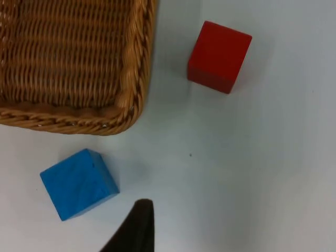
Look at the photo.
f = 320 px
Edge to edge, the red cube located at (218, 57) spans 1.9 inches.
